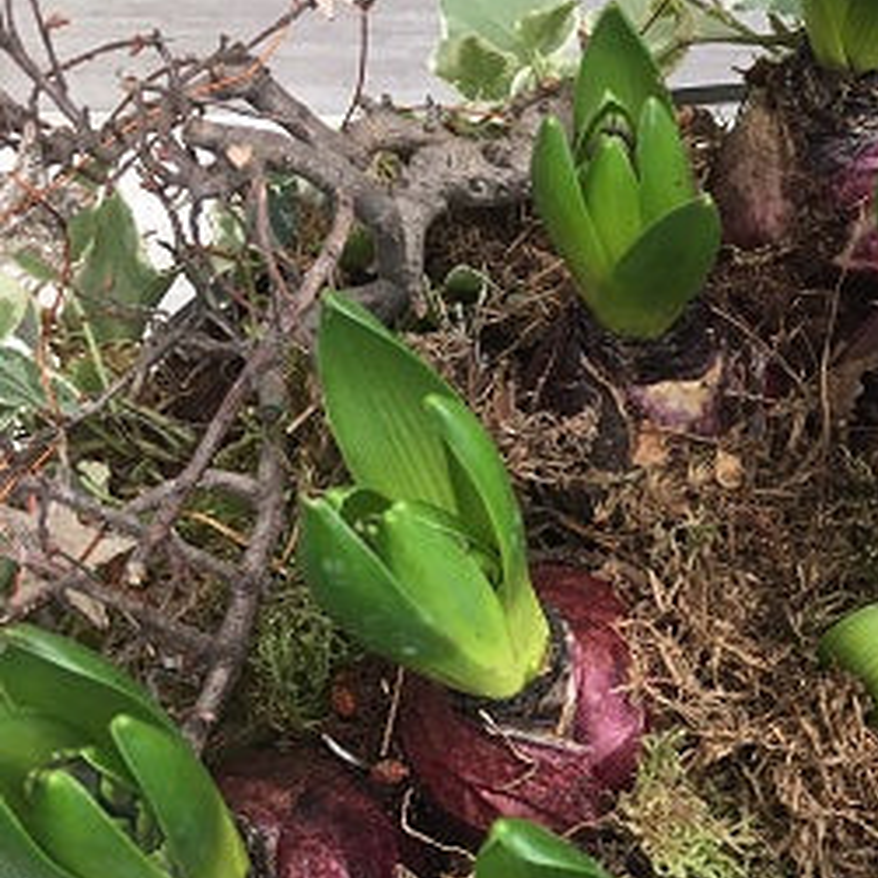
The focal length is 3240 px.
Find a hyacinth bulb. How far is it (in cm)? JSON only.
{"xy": [536, 729], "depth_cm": 58.9}
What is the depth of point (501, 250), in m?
0.67
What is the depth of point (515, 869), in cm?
50.5
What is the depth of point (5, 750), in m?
0.53
